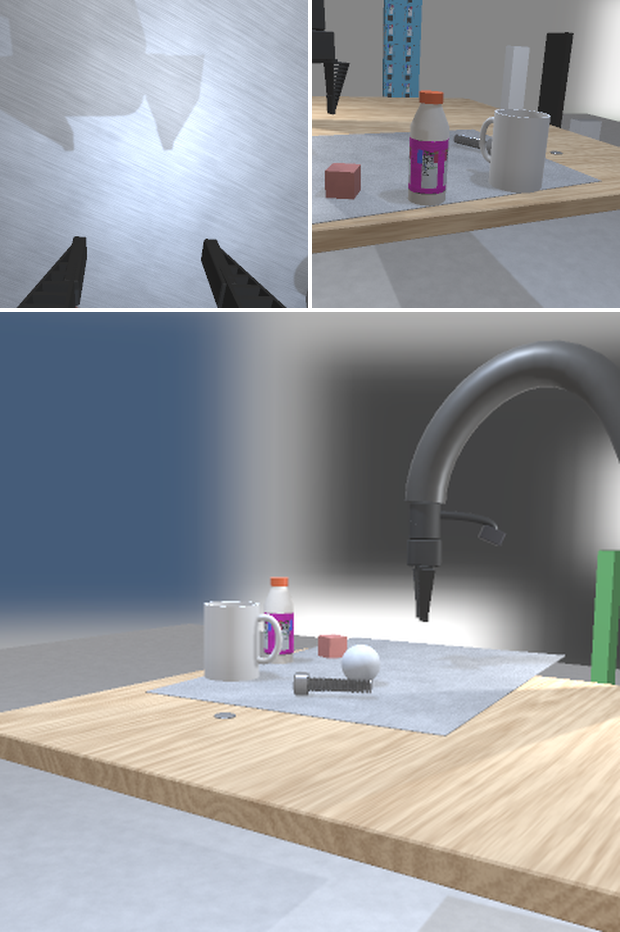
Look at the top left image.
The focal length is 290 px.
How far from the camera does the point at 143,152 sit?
0.218 m

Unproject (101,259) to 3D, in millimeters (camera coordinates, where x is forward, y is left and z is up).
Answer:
(251, 47, -92)

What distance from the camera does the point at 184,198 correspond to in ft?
0.781

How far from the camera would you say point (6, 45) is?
17.8 centimetres

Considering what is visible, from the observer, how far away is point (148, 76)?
19.9 cm

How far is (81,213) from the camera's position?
23.1cm

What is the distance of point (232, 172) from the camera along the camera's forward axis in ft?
0.771

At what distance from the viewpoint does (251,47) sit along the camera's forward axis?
0.202 meters

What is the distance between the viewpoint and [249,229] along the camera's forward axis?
258 millimetres

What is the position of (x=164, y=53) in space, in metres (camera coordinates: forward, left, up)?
(0.195, -0.005, 0.065)

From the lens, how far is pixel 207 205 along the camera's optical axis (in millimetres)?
243
